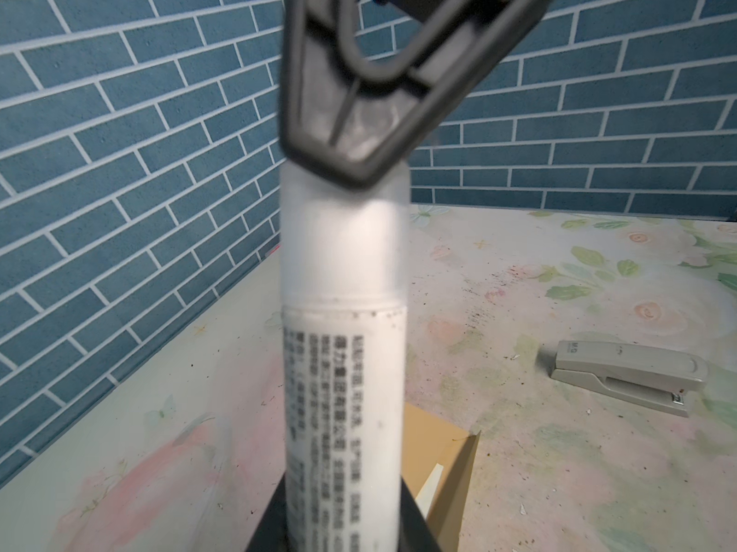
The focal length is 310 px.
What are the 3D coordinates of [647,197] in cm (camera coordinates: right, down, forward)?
(45.4, -11.7, 57.2)

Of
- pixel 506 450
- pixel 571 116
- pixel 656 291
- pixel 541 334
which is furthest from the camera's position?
pixel 571 116

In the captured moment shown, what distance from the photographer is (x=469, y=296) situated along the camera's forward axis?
45.8 cm

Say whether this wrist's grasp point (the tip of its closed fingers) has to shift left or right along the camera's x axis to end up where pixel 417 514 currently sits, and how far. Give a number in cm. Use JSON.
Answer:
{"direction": "right", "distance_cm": 2.0}

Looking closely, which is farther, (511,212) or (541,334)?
(511,212)

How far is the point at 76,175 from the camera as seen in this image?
388 millimetres

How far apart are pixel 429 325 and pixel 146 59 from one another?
0.540 meters

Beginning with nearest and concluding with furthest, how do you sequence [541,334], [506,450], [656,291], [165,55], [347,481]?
[347,481] < [506,450] < [541,334] < [656,291] < [165,55]

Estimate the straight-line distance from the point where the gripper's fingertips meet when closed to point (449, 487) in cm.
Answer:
23.0

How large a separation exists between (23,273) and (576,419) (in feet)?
2.132

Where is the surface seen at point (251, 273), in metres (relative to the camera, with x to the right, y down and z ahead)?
(-0.241, -0.003, 0.611)

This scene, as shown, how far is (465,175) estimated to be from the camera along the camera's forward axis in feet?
2.277

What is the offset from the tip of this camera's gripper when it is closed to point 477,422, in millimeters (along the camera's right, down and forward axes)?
(119, 82, 225)

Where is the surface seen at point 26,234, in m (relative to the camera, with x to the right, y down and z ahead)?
(-0.430, -0.050, 0.352)

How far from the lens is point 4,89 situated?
32.8 cm

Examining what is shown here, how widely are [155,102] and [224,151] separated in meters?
0.124

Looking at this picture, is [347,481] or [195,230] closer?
[347,481]

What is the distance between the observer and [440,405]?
33.4 cm

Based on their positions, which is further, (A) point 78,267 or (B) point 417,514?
(A) point 78,267

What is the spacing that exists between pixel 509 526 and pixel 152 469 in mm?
372

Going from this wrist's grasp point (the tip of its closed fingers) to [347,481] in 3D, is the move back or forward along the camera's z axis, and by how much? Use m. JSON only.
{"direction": "back", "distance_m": 0.037}

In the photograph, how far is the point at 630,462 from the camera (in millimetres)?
272

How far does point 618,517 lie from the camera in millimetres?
244

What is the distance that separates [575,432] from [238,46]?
720 millimetres

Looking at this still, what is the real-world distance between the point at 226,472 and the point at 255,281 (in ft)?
1.107

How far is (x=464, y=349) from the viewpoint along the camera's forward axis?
0.386 metres

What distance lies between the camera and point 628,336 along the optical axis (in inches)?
14.54
